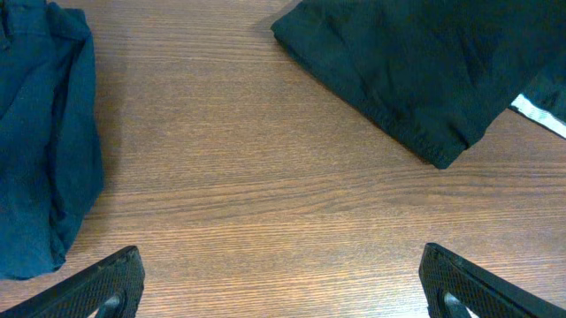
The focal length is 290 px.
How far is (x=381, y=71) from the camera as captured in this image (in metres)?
0.327

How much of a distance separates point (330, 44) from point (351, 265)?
0.242 m

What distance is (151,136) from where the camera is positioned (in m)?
0.280

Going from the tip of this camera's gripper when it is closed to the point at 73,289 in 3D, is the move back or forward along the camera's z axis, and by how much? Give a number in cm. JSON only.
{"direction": "back", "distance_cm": 3.0}

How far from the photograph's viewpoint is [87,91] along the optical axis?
26.0cm

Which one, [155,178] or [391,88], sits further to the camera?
[391,88]

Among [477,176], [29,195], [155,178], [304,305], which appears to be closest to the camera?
[29,195]

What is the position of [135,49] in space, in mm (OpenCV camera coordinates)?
(-161, -119, 309)

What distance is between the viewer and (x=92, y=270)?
0.074 metres

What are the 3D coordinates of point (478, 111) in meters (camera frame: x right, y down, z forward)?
(0.215, -0.053, 0.316)

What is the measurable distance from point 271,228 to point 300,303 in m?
0.069

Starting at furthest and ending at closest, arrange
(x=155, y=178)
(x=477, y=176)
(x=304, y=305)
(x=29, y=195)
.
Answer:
1. (x=477, y=176)
2. (x=155, y=178)
3. (x=304, y=305)
4. (x=29, y=195)

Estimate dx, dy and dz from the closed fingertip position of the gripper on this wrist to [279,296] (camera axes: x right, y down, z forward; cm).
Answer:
(-0.3, 8.5, 15.2)

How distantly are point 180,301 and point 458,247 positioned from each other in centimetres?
26.3

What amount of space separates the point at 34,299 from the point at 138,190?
0.711ft

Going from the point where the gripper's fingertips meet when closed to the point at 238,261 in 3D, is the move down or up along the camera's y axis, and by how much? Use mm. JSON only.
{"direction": "down", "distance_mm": 56}

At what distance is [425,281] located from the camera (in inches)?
3.65

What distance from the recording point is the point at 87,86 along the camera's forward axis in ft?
0.857

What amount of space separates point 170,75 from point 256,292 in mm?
234

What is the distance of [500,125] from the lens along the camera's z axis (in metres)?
0.331

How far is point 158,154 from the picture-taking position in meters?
0.276

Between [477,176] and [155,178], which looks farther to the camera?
[477,176]

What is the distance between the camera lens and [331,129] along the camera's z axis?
0.999 ft

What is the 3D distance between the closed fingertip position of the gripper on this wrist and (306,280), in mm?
176

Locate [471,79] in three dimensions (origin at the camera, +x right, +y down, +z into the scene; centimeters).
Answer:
(21.1, -9.1, 32.0)

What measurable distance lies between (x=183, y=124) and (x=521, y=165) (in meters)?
0.369
